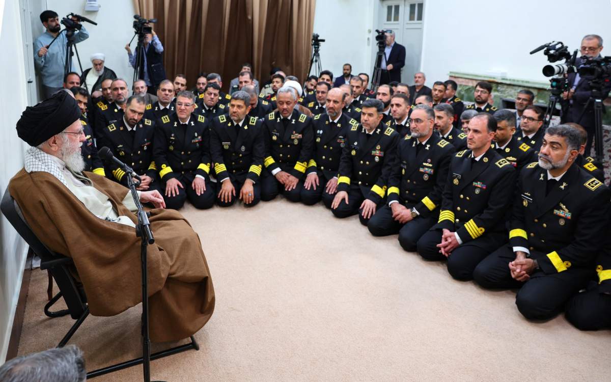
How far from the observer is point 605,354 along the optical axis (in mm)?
2551

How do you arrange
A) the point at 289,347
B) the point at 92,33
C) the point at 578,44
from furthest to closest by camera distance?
1. the point at 92,33
2. the point at 578,44
3. the point at 289,347

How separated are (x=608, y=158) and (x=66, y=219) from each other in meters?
5.30

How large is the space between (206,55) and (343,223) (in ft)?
16.1

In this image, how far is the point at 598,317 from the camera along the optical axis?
2703 millimetres

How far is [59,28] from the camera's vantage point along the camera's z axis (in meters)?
5.94

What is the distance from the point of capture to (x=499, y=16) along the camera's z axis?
687 cm

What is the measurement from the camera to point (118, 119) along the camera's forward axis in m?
4.48

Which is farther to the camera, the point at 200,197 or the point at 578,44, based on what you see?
the point at 578,44

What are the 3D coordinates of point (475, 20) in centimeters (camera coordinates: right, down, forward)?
(254, -254, 727)

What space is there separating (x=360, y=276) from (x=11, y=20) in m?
2.74

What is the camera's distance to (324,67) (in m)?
9.44

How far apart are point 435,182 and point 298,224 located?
120 cm

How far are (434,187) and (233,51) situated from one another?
217 inches

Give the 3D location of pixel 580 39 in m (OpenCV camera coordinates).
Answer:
(3.30, -1.82, 5.86)

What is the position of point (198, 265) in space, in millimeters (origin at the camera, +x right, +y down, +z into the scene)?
(-519, 360, 2377)

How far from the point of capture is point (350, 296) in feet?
10.0

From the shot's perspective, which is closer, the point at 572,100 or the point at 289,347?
the point at 289,347

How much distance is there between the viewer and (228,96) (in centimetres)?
663

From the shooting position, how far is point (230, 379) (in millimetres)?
2287

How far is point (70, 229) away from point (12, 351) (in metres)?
0.75

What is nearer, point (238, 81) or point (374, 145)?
point (374, 145)

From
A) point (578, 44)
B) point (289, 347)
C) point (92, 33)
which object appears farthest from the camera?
point (92, 33)
